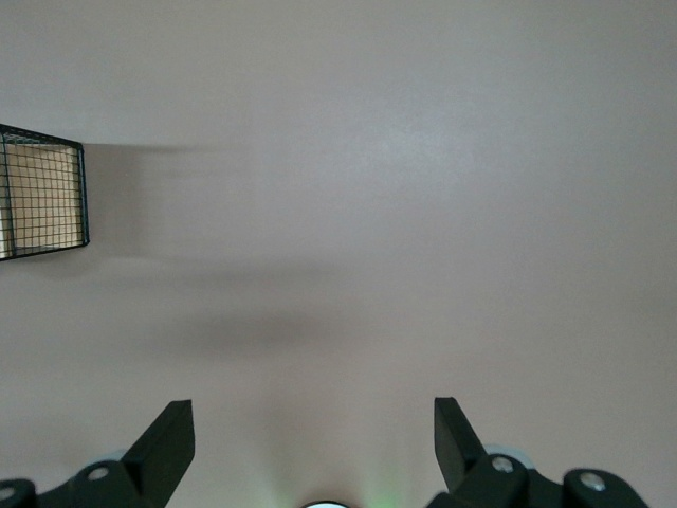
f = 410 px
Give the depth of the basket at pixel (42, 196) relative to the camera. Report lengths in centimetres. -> 58.8
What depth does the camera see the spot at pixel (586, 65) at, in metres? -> 0.593
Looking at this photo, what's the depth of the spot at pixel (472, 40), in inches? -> 23.3
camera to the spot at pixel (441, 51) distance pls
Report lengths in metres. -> 0.594
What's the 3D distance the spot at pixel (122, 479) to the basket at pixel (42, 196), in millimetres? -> 633
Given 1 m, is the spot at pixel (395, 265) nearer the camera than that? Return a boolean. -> True
